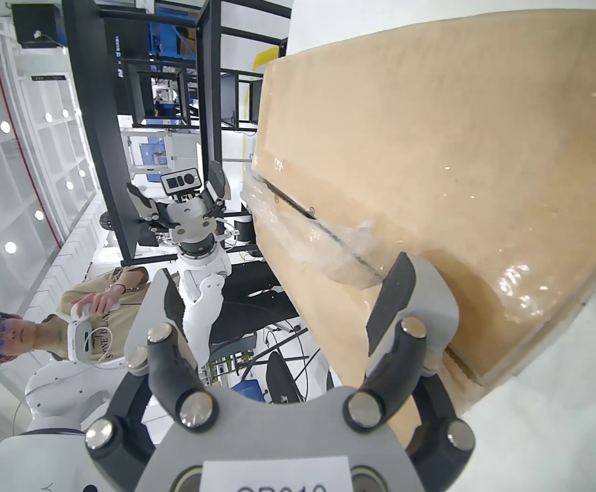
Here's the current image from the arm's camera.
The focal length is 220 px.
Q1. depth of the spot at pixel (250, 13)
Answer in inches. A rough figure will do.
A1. Somewhere near 72 inches.

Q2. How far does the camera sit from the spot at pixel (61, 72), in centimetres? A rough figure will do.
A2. About 285 centimetres from the camera.

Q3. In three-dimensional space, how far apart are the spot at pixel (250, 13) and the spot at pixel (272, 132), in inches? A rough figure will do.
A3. 99 inches or so.

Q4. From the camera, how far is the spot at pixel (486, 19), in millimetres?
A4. Maybe 68 millimetres.

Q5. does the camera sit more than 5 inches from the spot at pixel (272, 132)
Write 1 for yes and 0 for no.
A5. 1

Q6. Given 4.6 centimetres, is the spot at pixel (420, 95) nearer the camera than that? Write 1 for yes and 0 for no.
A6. 0

